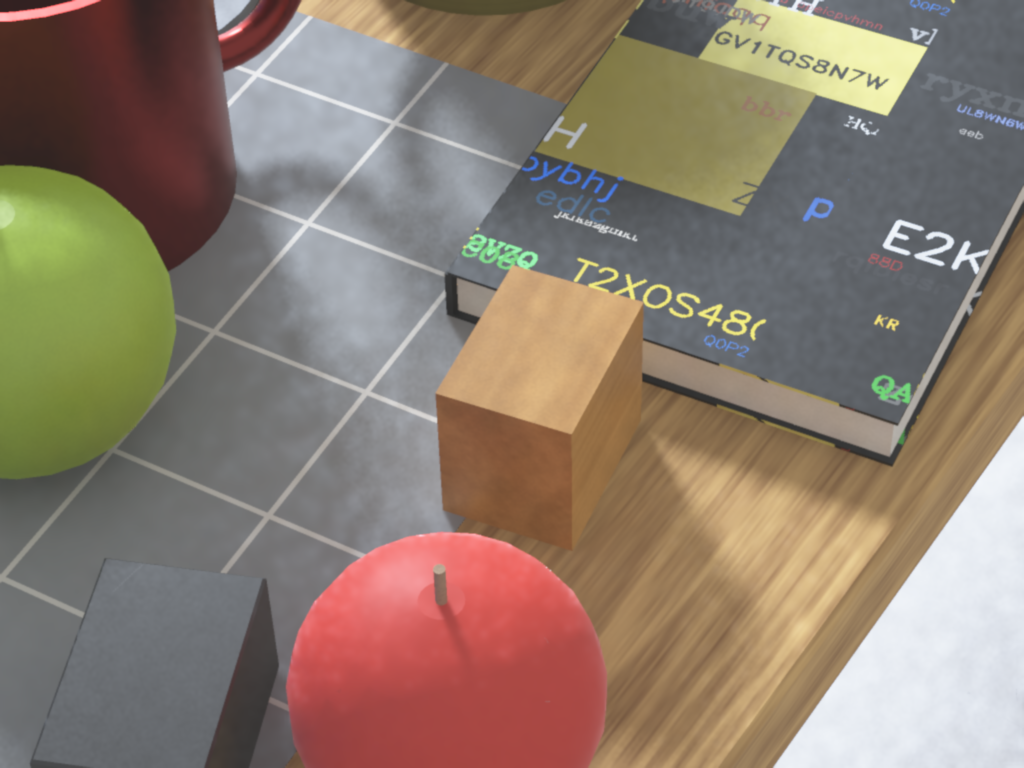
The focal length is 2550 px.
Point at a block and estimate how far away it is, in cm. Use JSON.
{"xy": [540, 406], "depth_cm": 57.8}
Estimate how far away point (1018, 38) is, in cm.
70.3
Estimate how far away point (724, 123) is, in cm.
68.2
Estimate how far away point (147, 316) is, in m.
0.593
